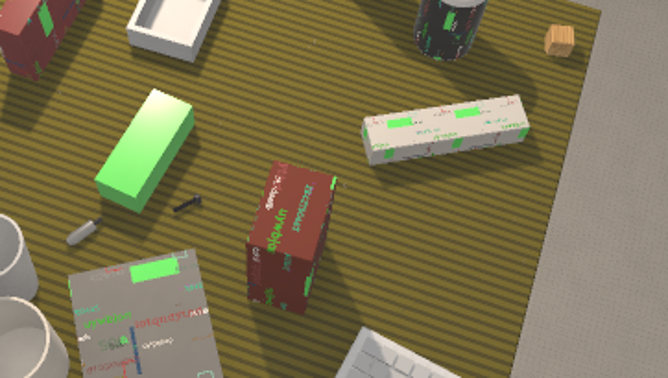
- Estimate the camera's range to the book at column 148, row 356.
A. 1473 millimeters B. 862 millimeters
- B
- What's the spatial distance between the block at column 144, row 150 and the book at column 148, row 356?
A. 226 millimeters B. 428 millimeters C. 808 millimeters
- A
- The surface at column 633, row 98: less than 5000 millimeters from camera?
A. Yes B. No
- A
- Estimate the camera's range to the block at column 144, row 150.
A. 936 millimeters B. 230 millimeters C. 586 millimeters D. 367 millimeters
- A
